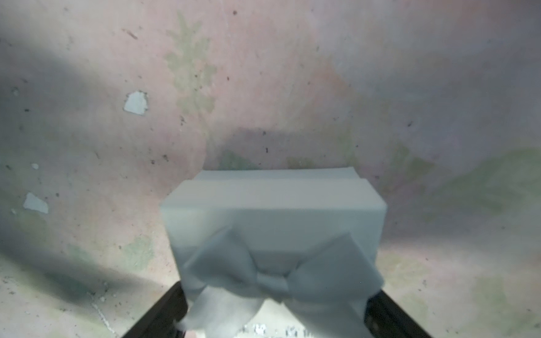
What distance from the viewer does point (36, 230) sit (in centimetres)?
12.8

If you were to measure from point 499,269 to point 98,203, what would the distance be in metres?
0.218

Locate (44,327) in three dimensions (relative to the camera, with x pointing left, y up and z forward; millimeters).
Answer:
(186, -121, 167)

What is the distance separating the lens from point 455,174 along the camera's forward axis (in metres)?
0.092

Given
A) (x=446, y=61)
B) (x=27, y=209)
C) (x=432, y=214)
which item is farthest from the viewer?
(x=27, y=209)

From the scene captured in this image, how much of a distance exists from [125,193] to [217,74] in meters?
0.080

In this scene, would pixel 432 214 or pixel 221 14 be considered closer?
pixel 221 14

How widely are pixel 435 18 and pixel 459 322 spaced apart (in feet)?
0.504

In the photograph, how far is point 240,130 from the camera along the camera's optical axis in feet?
0.308

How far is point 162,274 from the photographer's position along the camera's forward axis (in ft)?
0.431

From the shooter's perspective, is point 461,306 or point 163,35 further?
point 461,306

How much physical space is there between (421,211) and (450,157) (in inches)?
1.04

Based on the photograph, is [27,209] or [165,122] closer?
[165,122]

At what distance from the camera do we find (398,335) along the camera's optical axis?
67 millimetres

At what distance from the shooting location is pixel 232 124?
0.093 m

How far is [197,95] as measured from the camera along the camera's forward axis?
9.0 centimetres

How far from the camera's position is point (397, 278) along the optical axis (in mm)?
116

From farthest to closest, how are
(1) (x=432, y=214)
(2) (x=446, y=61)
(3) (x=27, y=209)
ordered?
(3) (x=27, y=209) → (1) (x=432, y=214) → (2) (x=446, y=61)

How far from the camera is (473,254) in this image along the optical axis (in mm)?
106

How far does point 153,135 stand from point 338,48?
0.290 ft

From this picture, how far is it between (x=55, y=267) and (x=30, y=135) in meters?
0.090

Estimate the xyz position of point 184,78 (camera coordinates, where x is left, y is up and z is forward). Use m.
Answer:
(0.037, 0.036, 0.088)

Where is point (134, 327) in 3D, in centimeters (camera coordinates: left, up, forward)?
(4.5, -4.9, 6.7)
